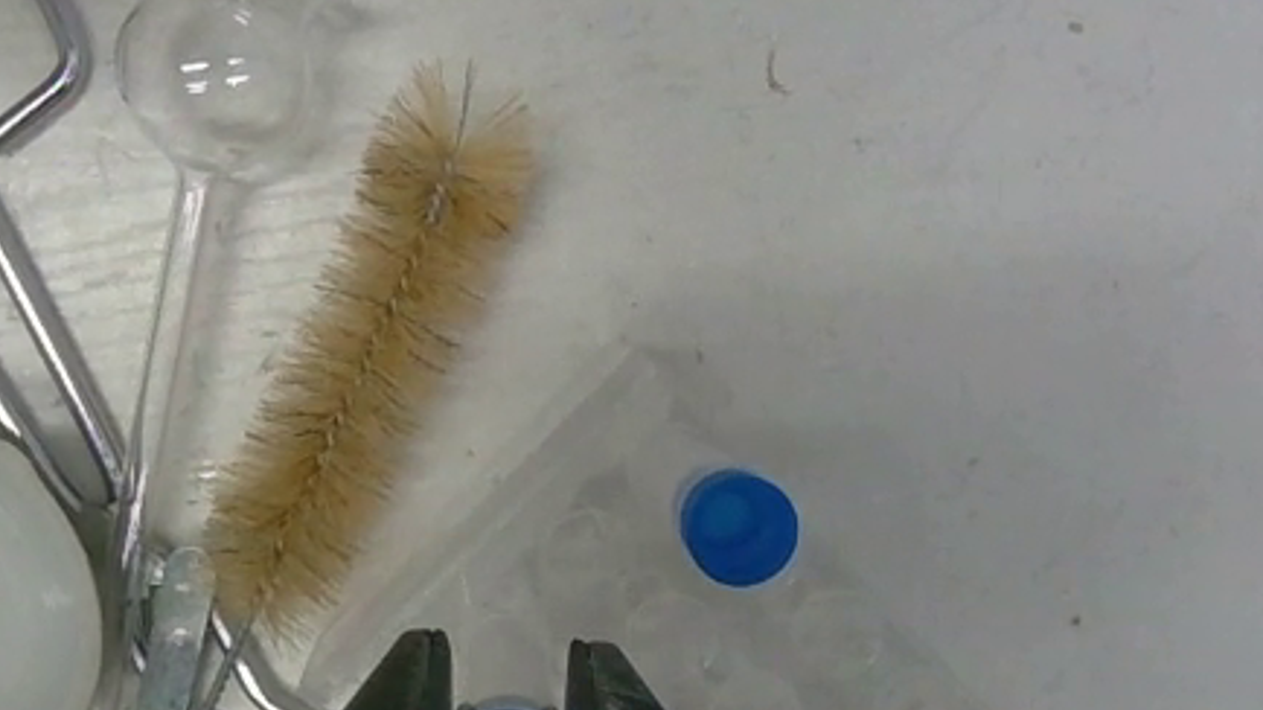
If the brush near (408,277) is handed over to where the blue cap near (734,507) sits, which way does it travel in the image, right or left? right
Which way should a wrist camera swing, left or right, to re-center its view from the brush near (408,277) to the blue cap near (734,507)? right
